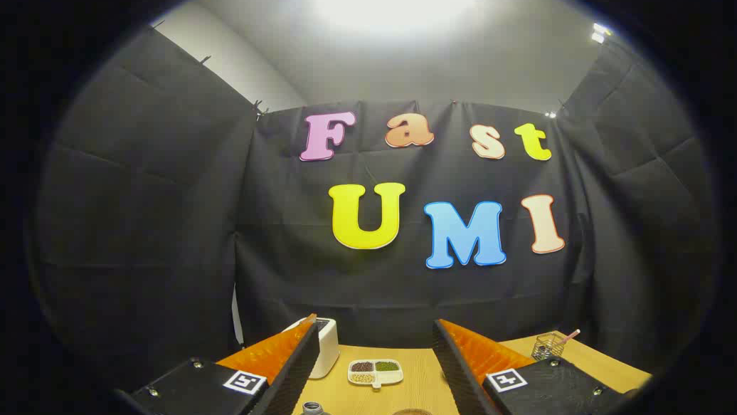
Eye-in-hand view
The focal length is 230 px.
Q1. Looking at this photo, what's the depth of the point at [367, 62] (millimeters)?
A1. 1723 mm.

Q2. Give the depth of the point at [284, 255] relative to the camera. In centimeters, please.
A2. 89.2 cm.

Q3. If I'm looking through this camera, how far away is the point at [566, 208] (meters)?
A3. 0.810 m.

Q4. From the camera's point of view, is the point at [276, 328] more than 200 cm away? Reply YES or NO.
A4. NO.

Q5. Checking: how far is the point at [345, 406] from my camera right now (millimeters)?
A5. 326 mm.

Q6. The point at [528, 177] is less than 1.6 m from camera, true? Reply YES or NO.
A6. YES.

